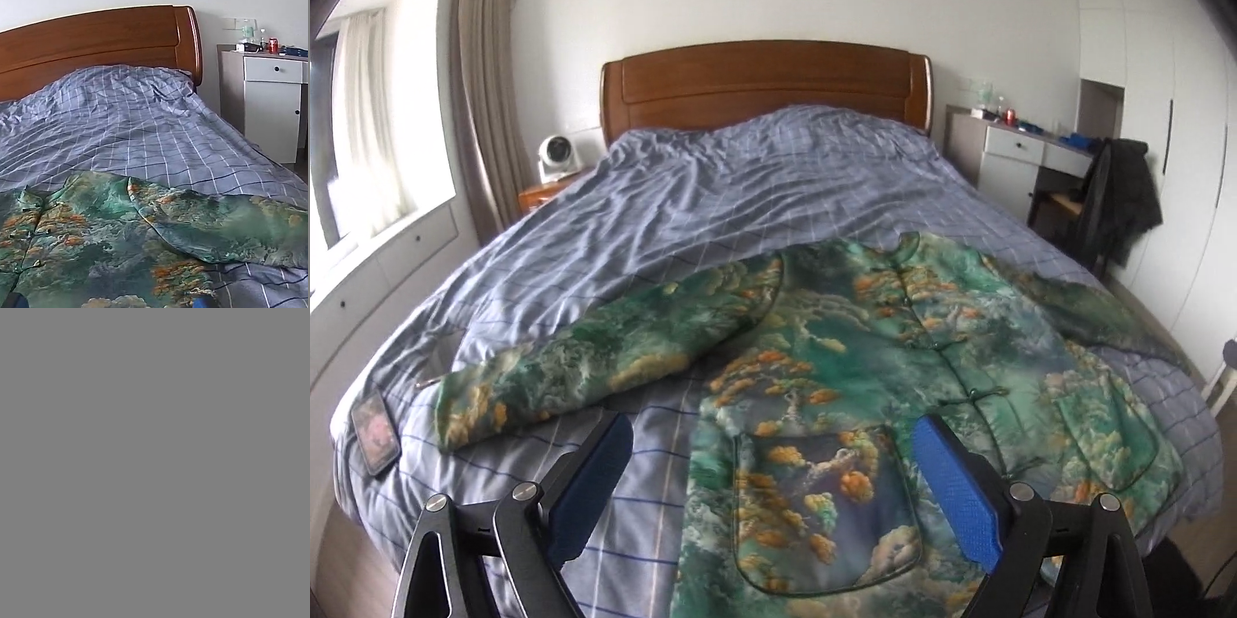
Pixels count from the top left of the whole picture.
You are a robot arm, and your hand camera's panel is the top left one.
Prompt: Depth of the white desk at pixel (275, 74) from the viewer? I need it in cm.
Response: 166.4cm

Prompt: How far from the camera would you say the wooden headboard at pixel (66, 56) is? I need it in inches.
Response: 71.8in

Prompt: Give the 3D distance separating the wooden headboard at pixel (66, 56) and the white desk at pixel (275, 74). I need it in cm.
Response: 129.8cm

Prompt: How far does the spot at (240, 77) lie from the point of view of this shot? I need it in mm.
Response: 1744mm

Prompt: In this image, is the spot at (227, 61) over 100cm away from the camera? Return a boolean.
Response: True

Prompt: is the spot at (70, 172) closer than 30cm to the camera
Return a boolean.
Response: False

